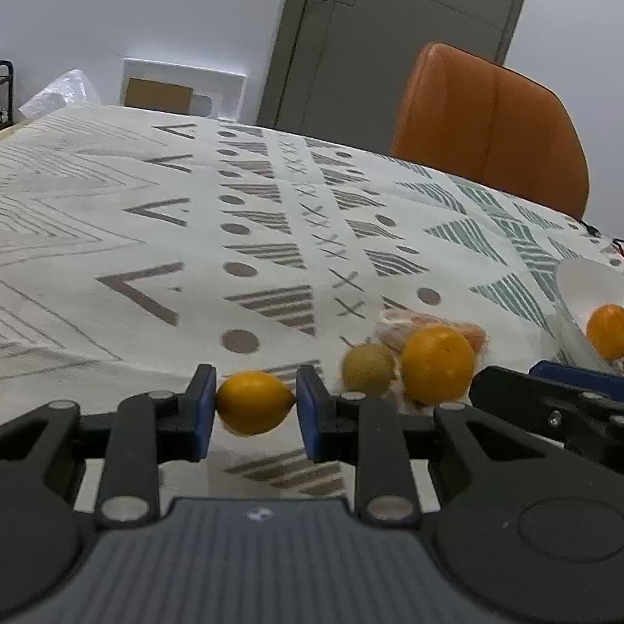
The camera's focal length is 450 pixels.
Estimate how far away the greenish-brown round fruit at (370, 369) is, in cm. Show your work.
Real size: about 2.6 cm
Edges: (340, 369), (396, 369)
Size in the image = 396 - 340 = 56 px
Distance from the camera = focal length * real size / size in the image = 450 * 2.6 / 56 = 20.9 cm
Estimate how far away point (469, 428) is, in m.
0.086
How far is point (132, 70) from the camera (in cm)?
150.7
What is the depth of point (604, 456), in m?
0.090
